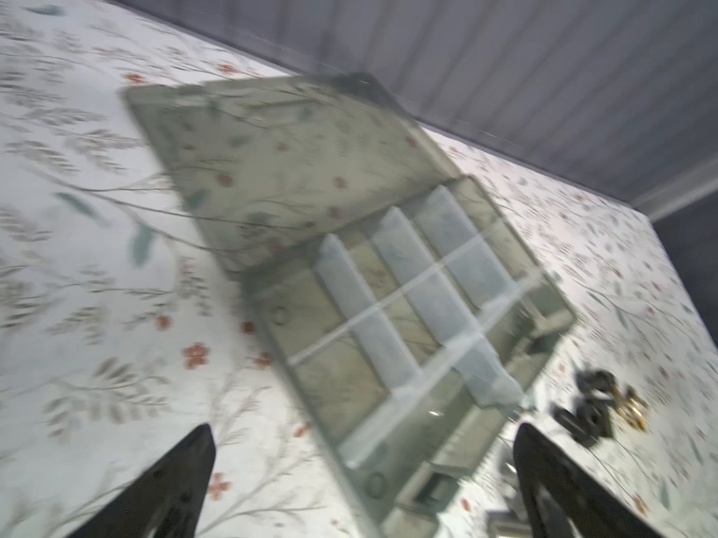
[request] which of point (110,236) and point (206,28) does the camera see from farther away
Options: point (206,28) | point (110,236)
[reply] point (206,28)
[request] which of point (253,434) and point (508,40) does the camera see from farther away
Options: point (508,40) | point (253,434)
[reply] point (508,40)
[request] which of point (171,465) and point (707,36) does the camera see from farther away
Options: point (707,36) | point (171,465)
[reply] point (707,36)
